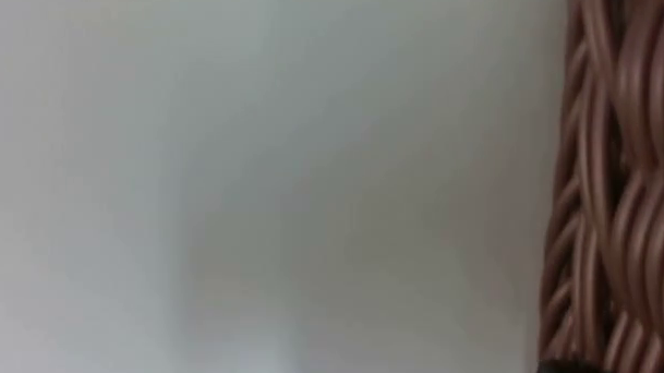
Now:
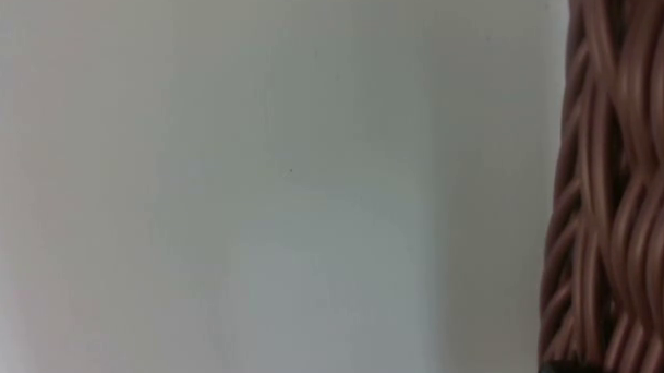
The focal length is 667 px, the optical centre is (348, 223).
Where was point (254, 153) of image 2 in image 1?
out of view
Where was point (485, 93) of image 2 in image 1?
out of view
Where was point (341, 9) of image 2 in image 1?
out of view
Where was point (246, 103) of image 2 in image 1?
out of view
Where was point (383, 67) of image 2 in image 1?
out of view
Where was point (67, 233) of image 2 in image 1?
out of view
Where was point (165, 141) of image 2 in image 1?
out of view
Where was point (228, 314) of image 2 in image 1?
out of view
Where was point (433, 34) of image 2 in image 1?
out of view
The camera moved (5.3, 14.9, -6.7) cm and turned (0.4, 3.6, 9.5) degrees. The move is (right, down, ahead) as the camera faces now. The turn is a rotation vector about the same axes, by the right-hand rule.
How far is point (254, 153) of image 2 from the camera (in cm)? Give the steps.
Match in image 1: out of view, so can't triangulate
Depth: about 23.4 cm
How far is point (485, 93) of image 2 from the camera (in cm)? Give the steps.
Match in image 1: out of view, so can't triangulate
Depth: about 26.8 cm
